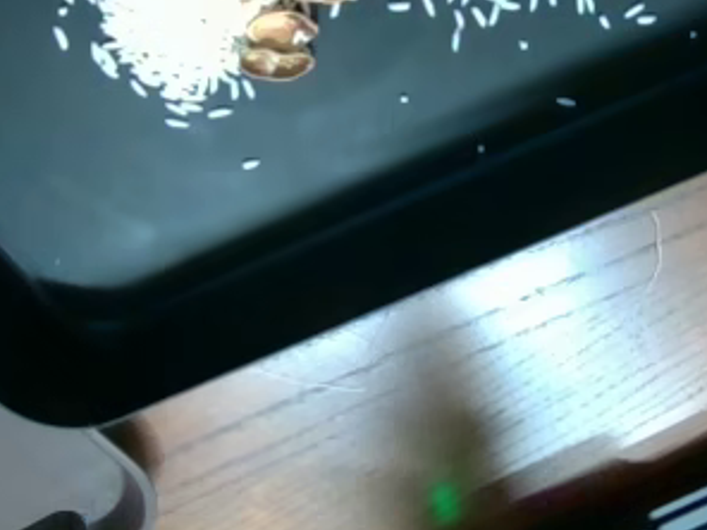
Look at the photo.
Find the depth of pixel (232, 421). I need it in inches.
12.6

At what distance from the camera does pixel (579, 378) appear? I need it in inches.
12.5

Do you think pixel (703, 194) or pixel (292, 452) is closer to the camera?
pixel (703, 194)

Find the depth of pixel (662, 430). I need it in inches.
13.3

Work out which of pixel (53, 91) and pixel (328, 507) is closer to the camera.
pixel (53, 91)

What distance is there between pixel (53, 91) and pixel (292, 452)? I need it in inches.
6.7

